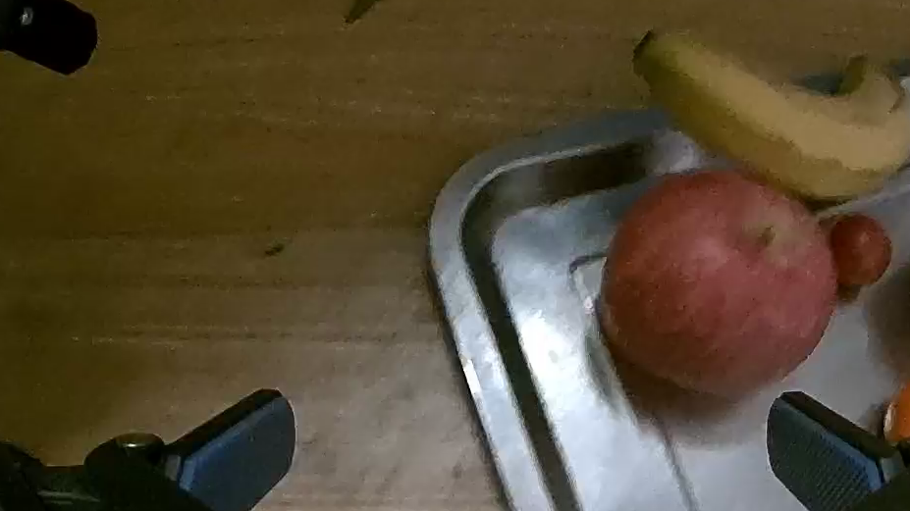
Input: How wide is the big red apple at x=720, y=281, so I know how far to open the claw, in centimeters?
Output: 6.6 cm
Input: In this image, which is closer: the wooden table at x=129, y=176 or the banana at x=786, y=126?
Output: The banana
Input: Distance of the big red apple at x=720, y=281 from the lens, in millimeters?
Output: 190 mm
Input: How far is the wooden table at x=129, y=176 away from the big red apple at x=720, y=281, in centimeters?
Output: 20.9 cm
